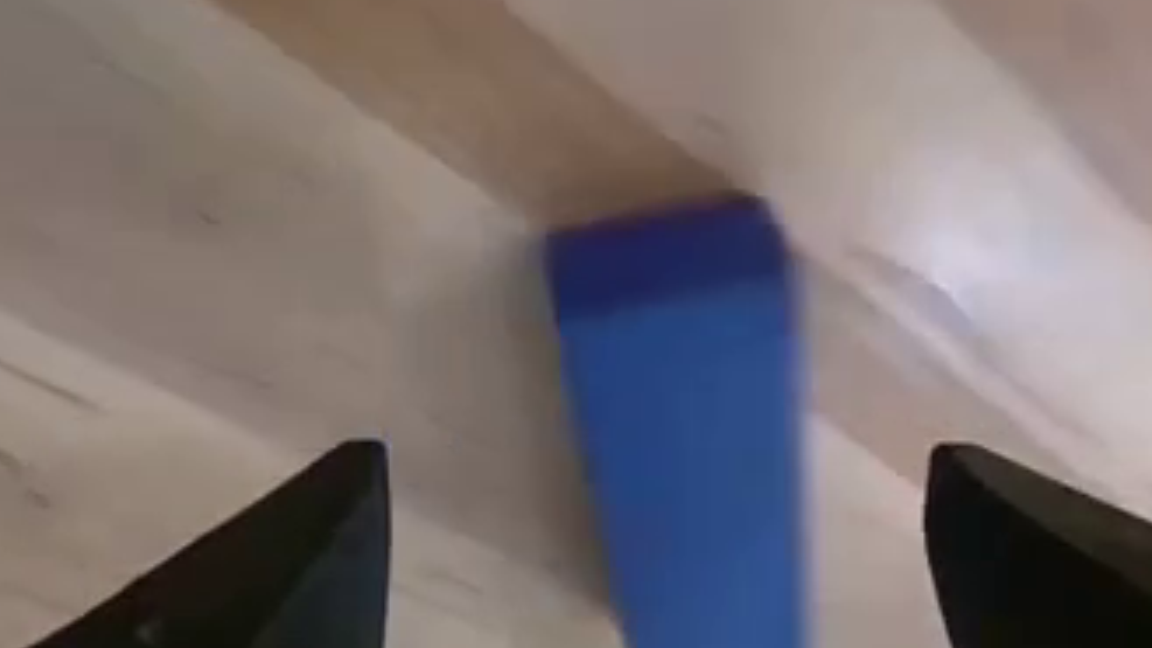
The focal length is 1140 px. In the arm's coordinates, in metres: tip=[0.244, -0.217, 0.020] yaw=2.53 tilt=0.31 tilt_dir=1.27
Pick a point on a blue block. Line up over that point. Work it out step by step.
Blue block: pixel (681, 499)
Spot straight below the gripper: (664, 364)
Gap right in the picture: about 0.003 m
Gap up in the picture: about -0.022 m
Picture right, in the arm's axes = (cos(yaw), sin(yaw)) = (cos(2.53), sin(2.53)) = (-0.819, 0.574)
Picture up, in the arm's axes = (-sin(yaw), cos(yaw)) = (-0.574, -0.819)
Move = gap right * picture right + gap up * picture up = 0.003 * (-0.819, 0.574) + (-0.022) * (-0.574, -0.819) = (0.010, 0.020) m
New position = tip + move = (0.244, -0.217) + (0.010, 0.020) = (0.254, -0.197) m
Distance to move = sqrt(0.010^2 + 0.020^2) = 0.022 m
Lined up already (within 0.02 m)? 0.022 >= 0.02, so no
